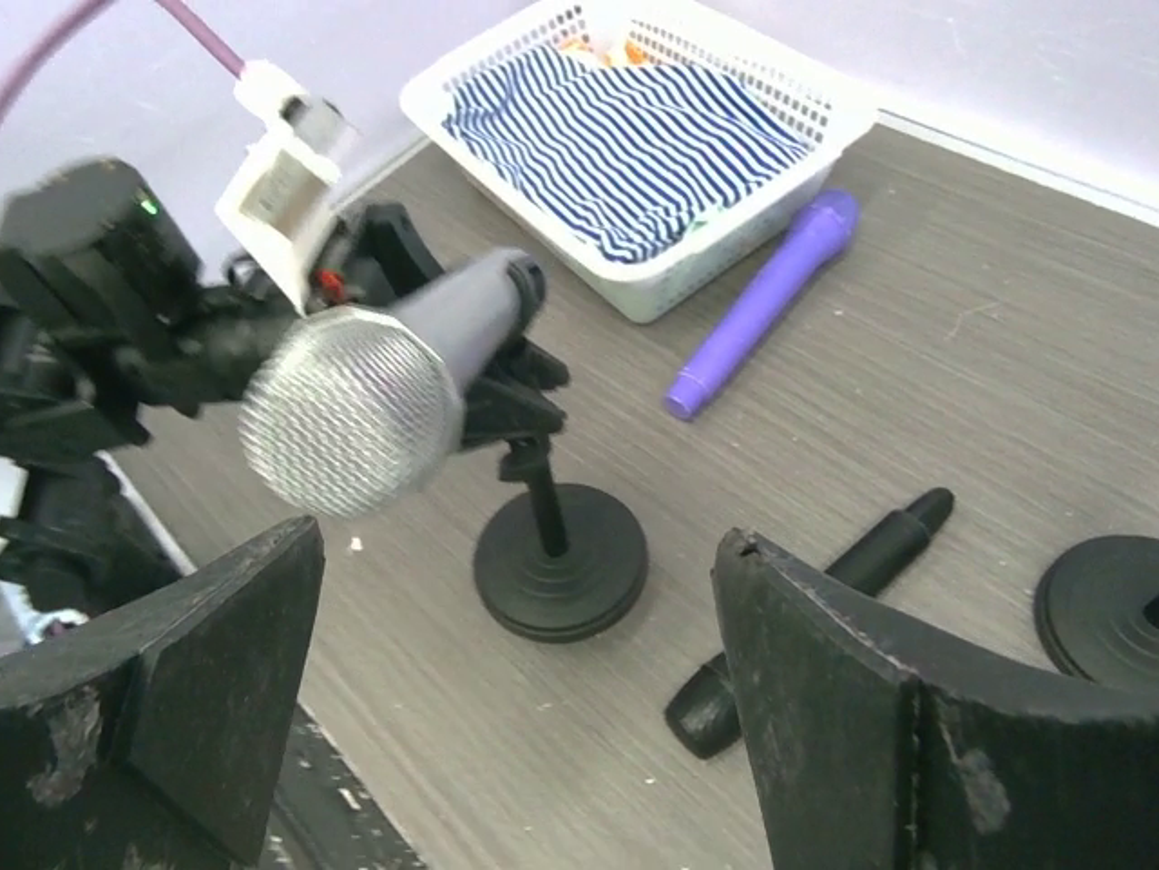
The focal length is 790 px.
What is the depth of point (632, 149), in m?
0.673
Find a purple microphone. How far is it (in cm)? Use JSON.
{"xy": [824, 222], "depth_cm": 61.0}
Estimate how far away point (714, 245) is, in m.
0.545
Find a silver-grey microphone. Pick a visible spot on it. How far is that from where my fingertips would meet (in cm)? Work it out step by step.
Where the fingertips would meet: at (514, 540), depth: about 14.9 cm
Silver-grey microphone: at (355, 390), depth: about 17.1 cm
Ahead = object depth - fingertip depth = 17.1 - 14.9 = 2.2 cm
Right of the fingertips: about -3.5 cm
Down from the fingertips: about -3.0 cm
Distance = sqrt(ahead^2 + right^2 + down^2) = sqrt(2.2^2 + (-3.5)^2 + (-3.0)^2) = 5.1 cm
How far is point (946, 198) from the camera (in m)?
0.654
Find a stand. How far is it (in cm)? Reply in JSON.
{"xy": [1150, 624], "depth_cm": 43.8}
